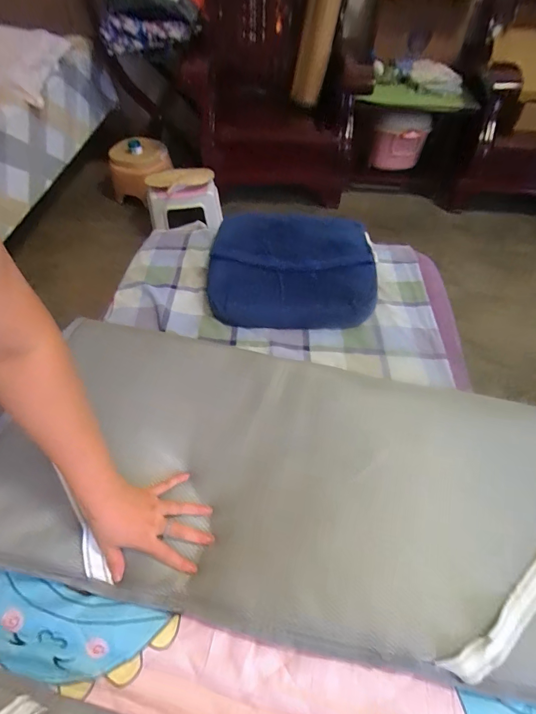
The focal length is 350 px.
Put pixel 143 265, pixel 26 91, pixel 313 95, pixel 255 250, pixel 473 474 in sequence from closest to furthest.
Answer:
1. pixel 473 474
2. pixel 255 250
3. pixel 143 265
4. pixel 26 91
5. pixel 313 95

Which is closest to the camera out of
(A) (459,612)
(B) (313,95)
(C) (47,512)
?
(A) (459,612)

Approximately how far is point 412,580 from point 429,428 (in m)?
0.222

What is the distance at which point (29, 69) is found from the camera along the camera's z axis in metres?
1.275

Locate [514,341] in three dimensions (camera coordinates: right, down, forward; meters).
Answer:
(0.850, -0.053, 1.210)

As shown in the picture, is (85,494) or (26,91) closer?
(85,494)

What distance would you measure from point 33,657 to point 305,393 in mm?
497

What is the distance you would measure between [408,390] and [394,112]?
1.468m

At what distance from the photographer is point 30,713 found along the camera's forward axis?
1.216 feet

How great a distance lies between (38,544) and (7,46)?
1.693 meters

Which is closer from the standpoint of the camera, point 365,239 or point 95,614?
point 95,614

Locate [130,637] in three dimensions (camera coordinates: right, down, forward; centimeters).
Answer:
(-17.1, 34.9, 43.5)

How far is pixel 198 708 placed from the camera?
409 millimetres

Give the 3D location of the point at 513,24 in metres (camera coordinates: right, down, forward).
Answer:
(1.121, -1.520, 1.602)

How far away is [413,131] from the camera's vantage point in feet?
5.147

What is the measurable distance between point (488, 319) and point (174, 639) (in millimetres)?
1293

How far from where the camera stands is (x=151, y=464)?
0.551 meters

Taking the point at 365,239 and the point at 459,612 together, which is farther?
the point at 365,239

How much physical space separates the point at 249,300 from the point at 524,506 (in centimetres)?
60.4

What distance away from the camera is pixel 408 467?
0.547 meters

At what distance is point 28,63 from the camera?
50.35 inches

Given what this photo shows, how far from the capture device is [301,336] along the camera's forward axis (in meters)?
0.752

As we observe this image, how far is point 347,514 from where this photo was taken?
524mm
